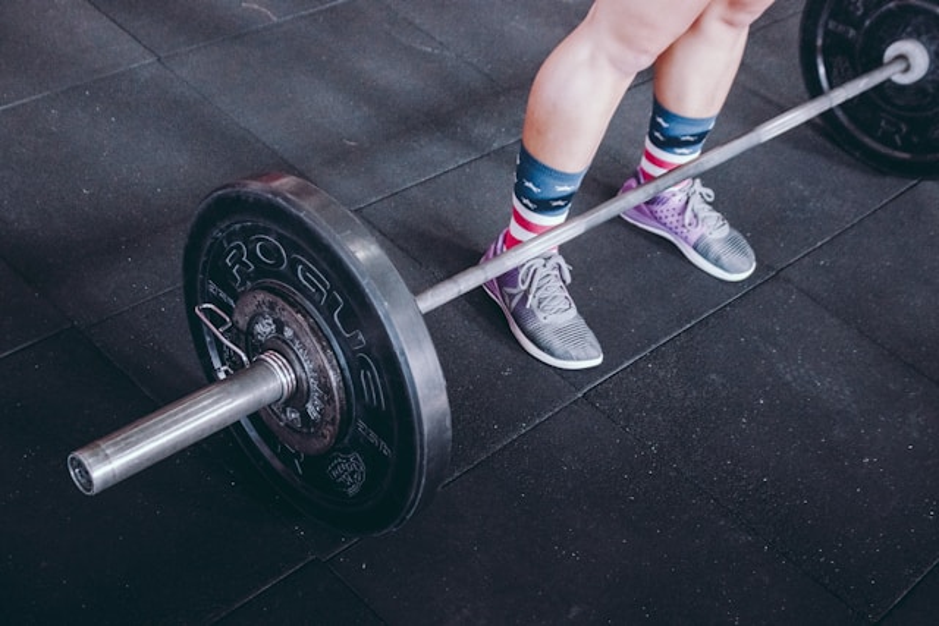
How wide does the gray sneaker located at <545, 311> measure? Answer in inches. 4 inches
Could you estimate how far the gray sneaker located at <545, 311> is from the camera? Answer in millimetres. 2574 millimetres
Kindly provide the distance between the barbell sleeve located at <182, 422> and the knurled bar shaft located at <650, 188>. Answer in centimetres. 81 centimetres
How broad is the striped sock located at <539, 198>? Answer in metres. 0.08 metres
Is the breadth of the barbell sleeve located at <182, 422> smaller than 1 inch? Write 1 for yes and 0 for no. 0
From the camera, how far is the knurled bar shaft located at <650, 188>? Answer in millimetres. 2427 millimetres
